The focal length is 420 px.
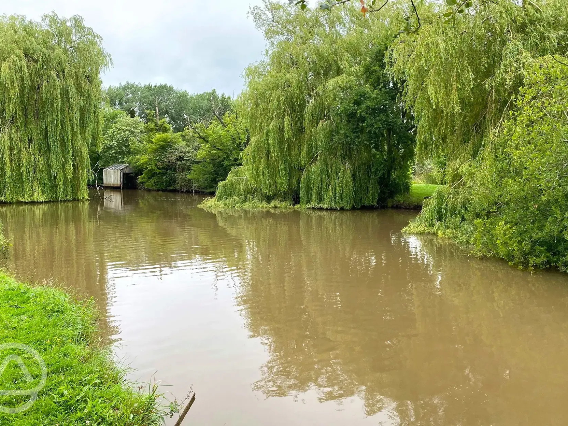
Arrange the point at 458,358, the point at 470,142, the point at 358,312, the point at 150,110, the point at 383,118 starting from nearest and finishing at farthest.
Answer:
the point at 458,358
the point at 358,312
the point at 470,142
the point at 383,118
the point at 150,110

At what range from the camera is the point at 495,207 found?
28.5 feet

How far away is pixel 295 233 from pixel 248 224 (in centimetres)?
278

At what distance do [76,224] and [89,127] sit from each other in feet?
32.6

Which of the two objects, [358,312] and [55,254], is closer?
[358,312]

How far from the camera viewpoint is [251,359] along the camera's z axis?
4605mm

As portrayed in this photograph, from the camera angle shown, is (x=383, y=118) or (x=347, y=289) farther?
(x=383, y=118)

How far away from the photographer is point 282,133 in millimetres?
20126

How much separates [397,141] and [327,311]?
15375 mm

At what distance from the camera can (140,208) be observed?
2284 cm

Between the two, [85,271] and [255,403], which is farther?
[85,271]

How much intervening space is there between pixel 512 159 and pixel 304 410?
22.7ft

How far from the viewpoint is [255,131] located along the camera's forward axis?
20.9m

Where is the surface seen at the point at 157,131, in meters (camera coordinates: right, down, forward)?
(-13.44, -8.66, 44.61)

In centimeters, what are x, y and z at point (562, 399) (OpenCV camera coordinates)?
(250, 167, 383)

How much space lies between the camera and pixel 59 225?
48.2ft

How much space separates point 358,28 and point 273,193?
8.89m

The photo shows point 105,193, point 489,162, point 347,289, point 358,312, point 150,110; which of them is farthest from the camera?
point 150,110

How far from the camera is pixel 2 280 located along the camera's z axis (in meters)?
6.04

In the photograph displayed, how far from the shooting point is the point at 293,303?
654cm

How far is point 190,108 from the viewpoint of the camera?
61265 mm

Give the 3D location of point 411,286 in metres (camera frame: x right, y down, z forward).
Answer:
(2.20, 1.27, 7.36)

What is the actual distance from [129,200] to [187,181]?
304 inches
